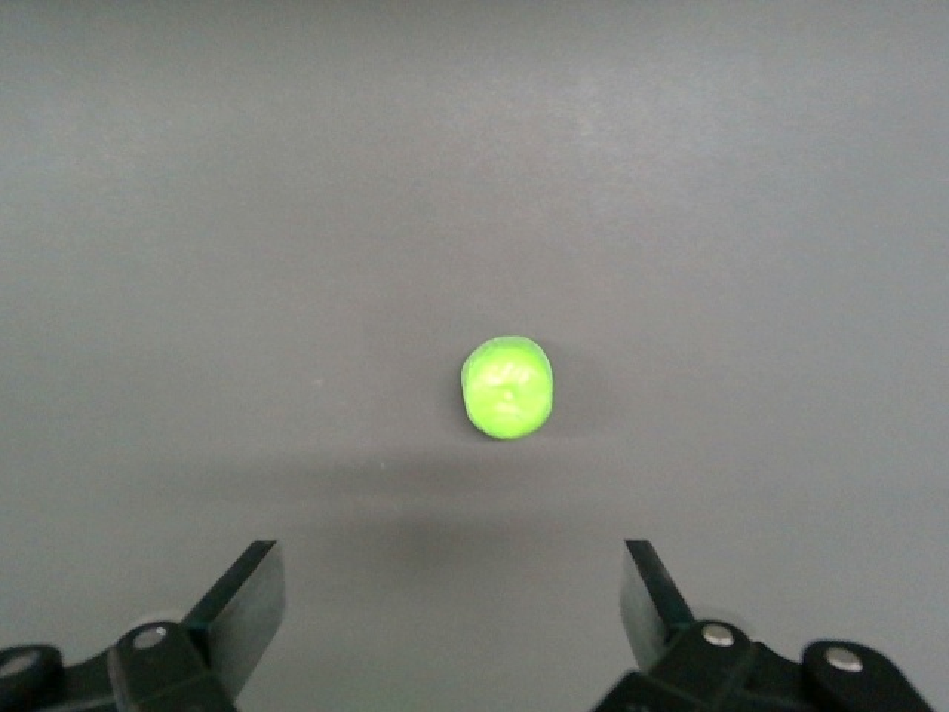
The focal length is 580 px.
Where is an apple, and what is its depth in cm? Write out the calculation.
Pixel: (509, 386)
Edges: (461, 387), (553, 387)
Apparent span = 553 - 461 = 92 px
Real span ≈ 6.5 cm
Distance = focal length * real span / apparent span = 580 * 6.5 / 92 = 41.0 cm
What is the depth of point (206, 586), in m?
0.49
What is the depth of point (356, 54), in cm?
43.1
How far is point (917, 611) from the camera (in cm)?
47.7
